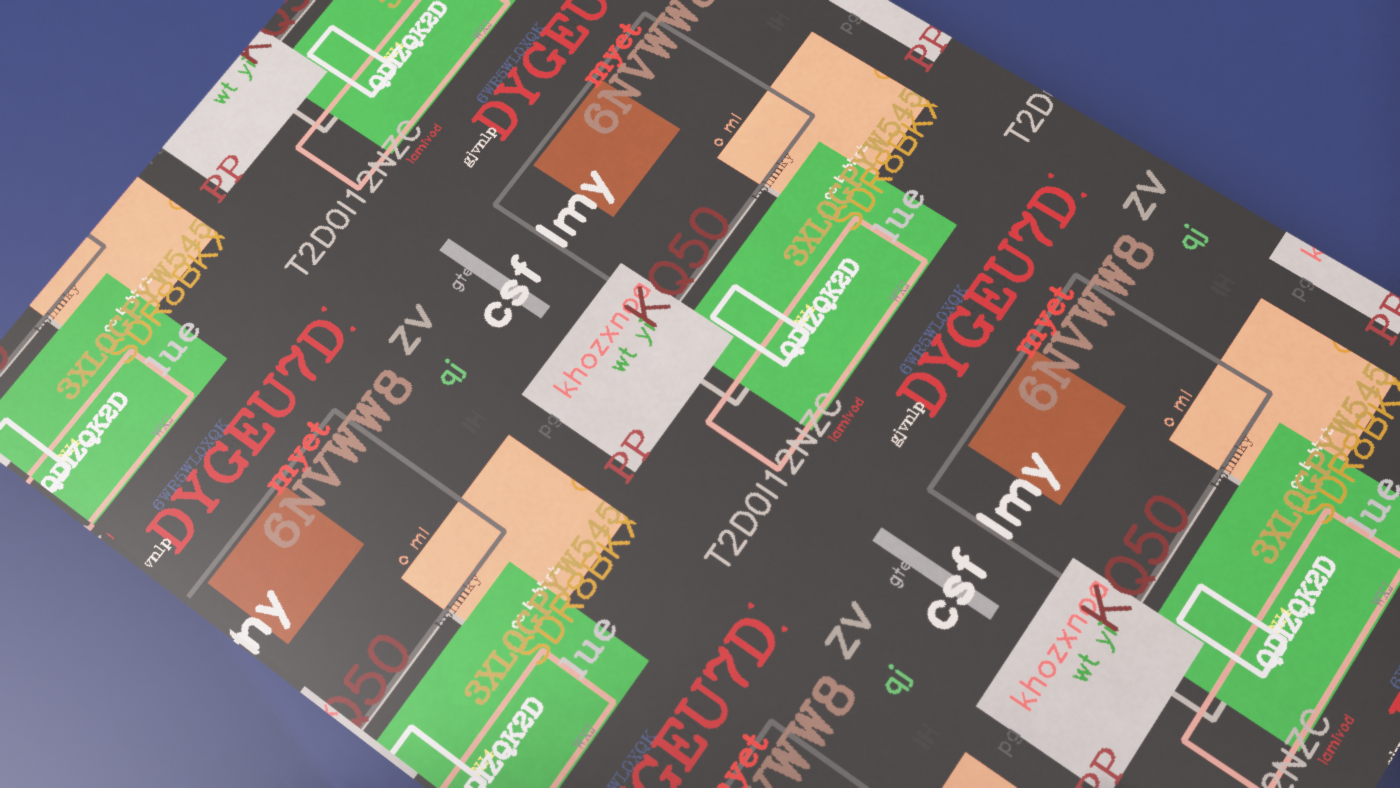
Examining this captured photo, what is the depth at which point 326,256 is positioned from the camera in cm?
21.6

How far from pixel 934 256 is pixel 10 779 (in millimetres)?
144

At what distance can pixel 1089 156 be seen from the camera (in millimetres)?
212

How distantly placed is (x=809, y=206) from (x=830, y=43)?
0.082 feet

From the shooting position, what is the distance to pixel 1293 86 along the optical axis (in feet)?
0.747

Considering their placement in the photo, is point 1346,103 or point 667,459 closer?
point 667,459

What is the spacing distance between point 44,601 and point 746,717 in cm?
10.2

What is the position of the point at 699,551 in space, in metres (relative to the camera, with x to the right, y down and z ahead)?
(0.000, 0.020, 0.201)

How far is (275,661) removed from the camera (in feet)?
0.658

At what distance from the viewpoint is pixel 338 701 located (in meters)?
0.199

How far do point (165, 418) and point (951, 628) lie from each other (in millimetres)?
108

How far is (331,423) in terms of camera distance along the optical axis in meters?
0.209

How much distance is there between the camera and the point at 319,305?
0.702 ft

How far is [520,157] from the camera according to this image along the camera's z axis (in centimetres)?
21.8

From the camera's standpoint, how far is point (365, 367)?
21.1cm

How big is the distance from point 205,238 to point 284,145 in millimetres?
17

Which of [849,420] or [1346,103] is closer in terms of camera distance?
[849,420]

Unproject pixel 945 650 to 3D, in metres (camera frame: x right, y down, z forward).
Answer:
(0.031, 0.032, 0.195)

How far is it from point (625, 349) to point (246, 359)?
5.2 cm

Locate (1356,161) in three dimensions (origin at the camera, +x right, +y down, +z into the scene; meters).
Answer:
(0.094, -0.033, 0.224)
